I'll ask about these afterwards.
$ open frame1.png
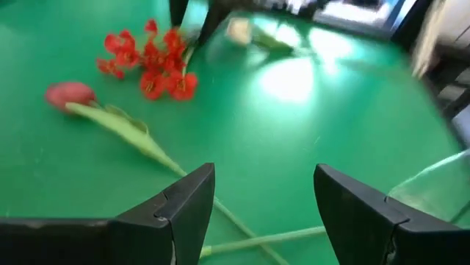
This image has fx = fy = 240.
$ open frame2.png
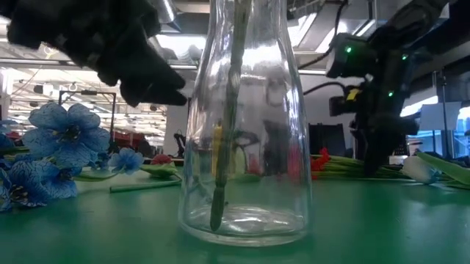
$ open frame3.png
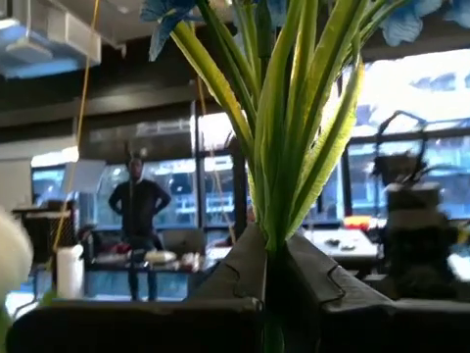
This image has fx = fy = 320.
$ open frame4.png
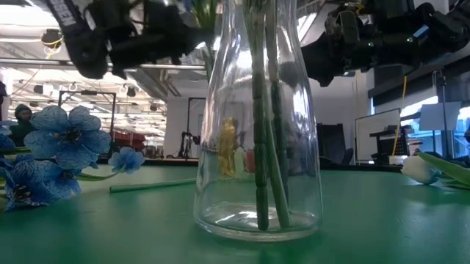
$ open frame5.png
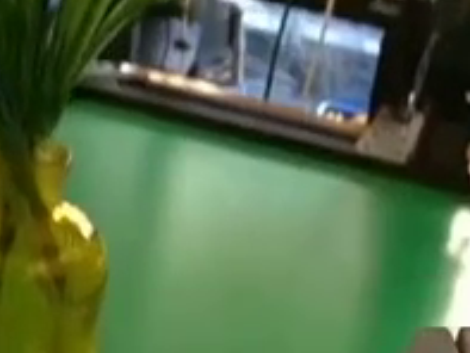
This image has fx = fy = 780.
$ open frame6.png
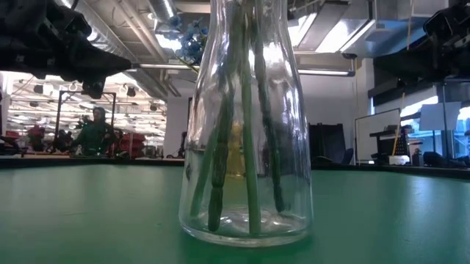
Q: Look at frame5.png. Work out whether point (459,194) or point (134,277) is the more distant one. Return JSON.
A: {"result": "point (459,194)"}
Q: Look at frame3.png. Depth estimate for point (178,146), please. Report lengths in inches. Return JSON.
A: {"result_in": 132.8}
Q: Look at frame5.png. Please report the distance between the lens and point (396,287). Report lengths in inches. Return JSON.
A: {"result_in": 20.8}
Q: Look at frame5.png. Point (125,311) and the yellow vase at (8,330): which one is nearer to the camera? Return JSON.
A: {"result": "yellow vase at (8,330)"}
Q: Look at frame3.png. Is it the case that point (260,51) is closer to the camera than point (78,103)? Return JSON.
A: {"result": true}
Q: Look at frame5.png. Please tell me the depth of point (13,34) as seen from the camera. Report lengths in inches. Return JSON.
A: {"result_in": 10.3}
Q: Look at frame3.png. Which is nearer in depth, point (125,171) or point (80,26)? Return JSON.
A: {"result": "point (80,26)"}
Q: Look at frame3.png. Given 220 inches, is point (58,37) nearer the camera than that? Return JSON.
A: {"result": true}
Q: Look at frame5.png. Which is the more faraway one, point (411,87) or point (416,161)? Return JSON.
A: {"result": "point (411,87)"}
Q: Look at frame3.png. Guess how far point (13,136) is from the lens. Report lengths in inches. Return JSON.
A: {"result_in": 147.4}
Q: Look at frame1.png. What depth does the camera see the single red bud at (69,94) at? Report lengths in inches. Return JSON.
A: {"result_in": 9.3}
